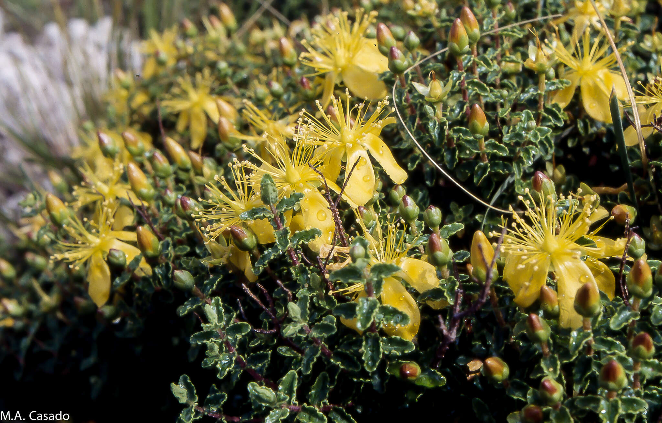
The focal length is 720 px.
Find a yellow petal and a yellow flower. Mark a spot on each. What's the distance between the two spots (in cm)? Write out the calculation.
Yellow petal: pixel (569, 287), depth: about 13.1 cm
Yellow flower: pixel (558, 251), depth: about 13.5 cm
Offset in the image plane: about 0.6 cm
Depth offset = 13.5 - 13.1 = 0.4 cm
Total distance = sqrt(offset in the image plane^2 + depth offset^2) = sqrt(0.6^2 + 0.4^2) = 0.7 cm
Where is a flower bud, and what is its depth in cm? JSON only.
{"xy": [482, 256], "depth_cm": 13.1}
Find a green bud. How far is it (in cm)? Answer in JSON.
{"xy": [640, 279], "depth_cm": 12.6}
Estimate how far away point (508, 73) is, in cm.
17.1
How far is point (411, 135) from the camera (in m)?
0.161
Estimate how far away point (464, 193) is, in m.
0.174
